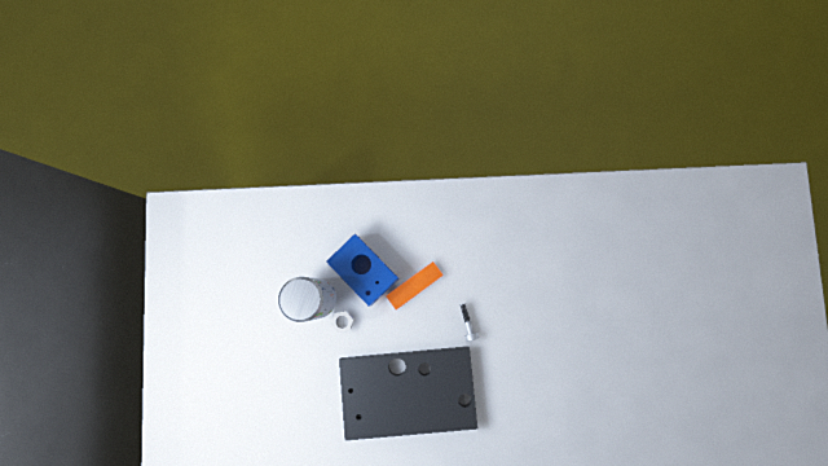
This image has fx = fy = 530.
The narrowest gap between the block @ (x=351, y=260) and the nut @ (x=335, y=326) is 3.4 centimeters.
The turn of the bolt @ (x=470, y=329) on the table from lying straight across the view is 75°.
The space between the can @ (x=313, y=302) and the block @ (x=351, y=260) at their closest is 2.3 centimeters.
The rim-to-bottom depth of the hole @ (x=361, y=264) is 3.9 centimeters.
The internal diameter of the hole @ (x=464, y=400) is 2.1 centimeters.
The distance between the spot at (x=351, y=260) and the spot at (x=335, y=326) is 11.3 centimeters.
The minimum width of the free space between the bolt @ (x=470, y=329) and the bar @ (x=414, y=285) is 5.4 centimeters.
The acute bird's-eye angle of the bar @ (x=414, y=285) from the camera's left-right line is 36°.
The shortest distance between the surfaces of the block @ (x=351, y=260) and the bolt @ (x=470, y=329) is 10.7 centimeters.
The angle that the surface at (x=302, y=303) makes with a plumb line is 90°.
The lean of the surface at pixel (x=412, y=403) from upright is 90°.
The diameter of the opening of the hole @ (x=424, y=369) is 2.1 centimeters.
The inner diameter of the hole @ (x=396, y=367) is 2.8 centimeters.
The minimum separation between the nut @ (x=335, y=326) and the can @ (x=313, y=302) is 0.7 centimeters.
